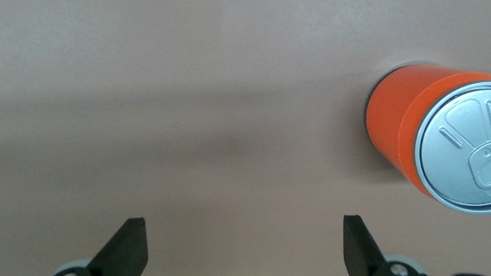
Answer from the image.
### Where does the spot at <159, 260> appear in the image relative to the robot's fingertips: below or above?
below

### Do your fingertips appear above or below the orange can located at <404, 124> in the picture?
below

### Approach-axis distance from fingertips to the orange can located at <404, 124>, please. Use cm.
27.1 centimetres

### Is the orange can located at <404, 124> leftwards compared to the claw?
no

